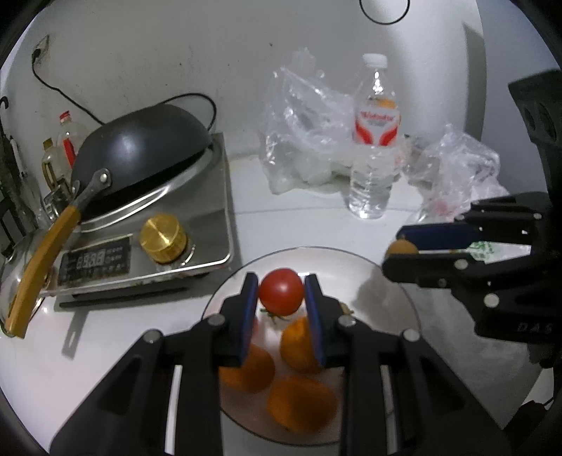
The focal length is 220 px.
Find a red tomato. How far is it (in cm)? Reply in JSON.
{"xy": [281, 290], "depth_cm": 11.5}
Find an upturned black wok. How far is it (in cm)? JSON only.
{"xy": [141, 147], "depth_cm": 24.2}
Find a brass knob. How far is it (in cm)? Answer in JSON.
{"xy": [163, 239], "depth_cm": 15.2}
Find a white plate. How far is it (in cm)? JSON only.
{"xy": [364, 287], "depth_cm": 18.6}
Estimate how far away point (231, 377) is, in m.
0.111
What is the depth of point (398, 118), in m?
0.209
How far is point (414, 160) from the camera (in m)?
0.343
